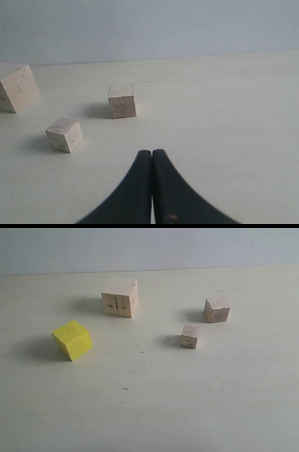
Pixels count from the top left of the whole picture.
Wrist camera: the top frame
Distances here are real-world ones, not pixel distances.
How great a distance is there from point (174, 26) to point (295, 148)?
426 millimetres

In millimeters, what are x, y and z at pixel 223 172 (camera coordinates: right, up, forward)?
(107, -99, 330)

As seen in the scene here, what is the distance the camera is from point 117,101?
432 millimetres

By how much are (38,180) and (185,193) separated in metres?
0.330

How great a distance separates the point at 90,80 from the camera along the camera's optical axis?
60.7 centimetres

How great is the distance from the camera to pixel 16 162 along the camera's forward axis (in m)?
0.378

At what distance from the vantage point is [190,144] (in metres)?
0.379

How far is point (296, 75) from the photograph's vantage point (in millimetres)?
540

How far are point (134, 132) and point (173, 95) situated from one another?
0.141 meters

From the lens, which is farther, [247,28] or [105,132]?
[247,28]

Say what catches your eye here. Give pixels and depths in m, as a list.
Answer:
- medium cube (122,100): 0.432 m

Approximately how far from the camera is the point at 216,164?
34.3 cm

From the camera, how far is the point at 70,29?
0.659 metres

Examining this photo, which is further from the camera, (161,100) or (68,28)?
(68,28)

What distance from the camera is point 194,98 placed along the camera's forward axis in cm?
49.3

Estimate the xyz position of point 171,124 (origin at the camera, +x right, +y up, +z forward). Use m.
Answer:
(0.042, -0.038, 0.427)

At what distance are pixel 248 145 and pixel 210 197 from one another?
118 millimetres

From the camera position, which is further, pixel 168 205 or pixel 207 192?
pixel 207 192
